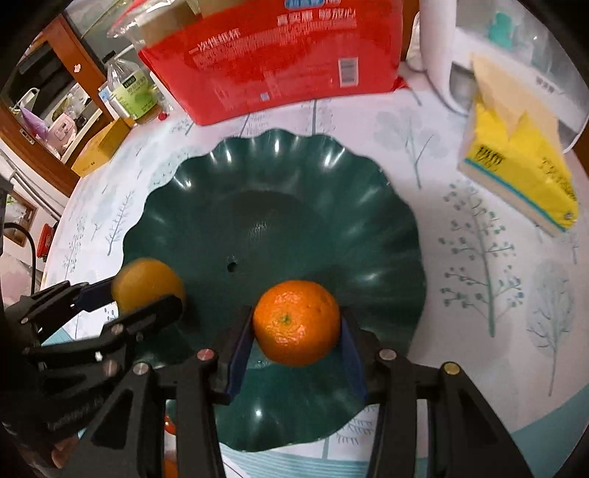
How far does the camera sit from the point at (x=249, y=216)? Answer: 17.1 cm
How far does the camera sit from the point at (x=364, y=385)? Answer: 6.6 cm
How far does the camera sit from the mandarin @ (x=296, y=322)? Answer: 9.9 cm
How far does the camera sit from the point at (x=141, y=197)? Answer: 23.1 cm
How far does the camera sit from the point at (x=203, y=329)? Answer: 14.6 cm
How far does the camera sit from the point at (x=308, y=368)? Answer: 12.2 cm
